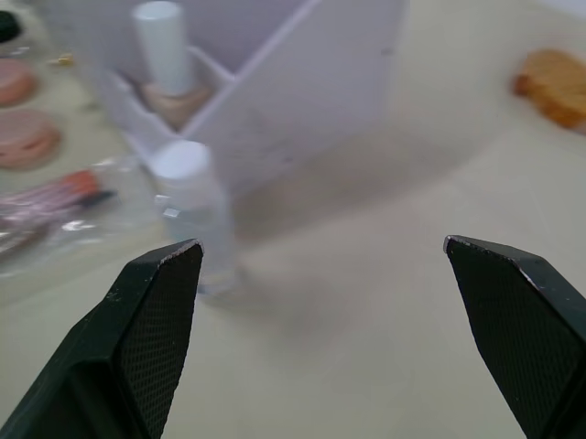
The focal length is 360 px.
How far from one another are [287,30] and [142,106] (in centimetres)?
10.6

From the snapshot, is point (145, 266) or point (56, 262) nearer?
point (145, 266)

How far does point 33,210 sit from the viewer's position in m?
0.245

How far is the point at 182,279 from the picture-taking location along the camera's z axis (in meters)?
0.084

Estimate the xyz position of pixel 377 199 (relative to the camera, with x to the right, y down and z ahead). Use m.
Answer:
(0.059, -0.012, 0.261)

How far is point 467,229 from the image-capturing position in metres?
0.243

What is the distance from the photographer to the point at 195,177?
13.9cm

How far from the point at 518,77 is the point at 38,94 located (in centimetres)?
45.1

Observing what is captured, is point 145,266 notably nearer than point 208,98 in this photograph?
Yes

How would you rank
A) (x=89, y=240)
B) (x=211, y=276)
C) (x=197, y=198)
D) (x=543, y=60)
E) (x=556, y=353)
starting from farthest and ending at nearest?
(x=543, y=60), (x=89, y=240), (x=211, y=276), (x=197, y=198), (x=556, y=353)

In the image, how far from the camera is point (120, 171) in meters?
0.272

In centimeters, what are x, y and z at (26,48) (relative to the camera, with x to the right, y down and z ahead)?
(-28.9, -18.0, 37.8)

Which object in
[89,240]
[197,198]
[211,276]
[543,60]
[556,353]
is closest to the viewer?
[556,353]

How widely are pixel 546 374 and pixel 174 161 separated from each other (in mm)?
132

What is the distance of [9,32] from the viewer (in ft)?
1.190

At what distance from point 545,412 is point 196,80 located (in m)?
0.217

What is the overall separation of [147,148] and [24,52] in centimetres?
25.2

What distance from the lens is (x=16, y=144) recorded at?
0.268 meters

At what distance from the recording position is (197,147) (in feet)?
0.482

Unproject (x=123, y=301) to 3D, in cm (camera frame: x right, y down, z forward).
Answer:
(-3.0, 1.5, 6.3)

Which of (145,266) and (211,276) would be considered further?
(211,276)

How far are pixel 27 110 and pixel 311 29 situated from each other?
0.251m

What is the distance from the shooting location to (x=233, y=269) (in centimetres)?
19.8
